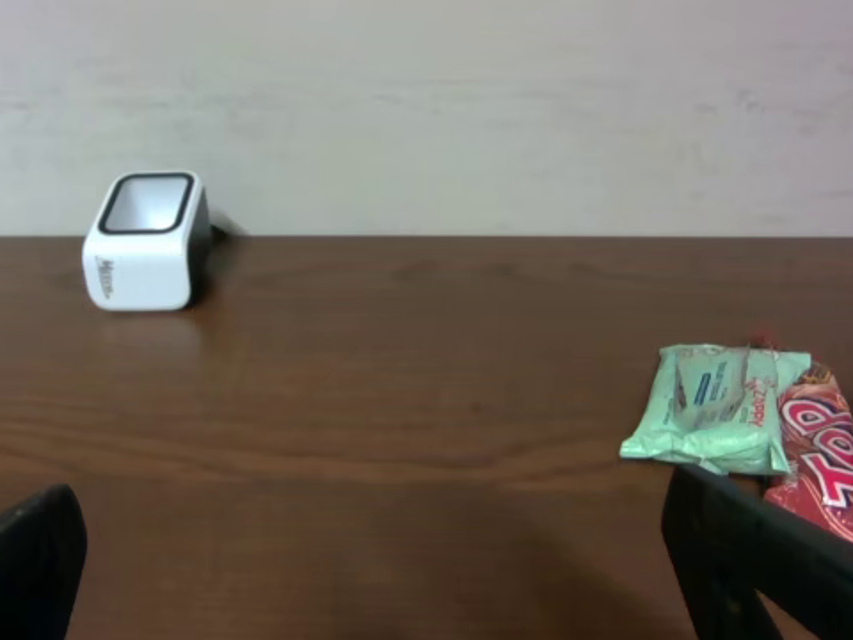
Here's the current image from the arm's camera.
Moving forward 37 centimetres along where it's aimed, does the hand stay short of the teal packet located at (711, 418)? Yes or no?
No.
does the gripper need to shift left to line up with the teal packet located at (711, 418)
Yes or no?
No.
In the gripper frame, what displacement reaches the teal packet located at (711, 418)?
19.4 centimetres to the right, 11.3 centimetres down, 19.7 centimetres forward.
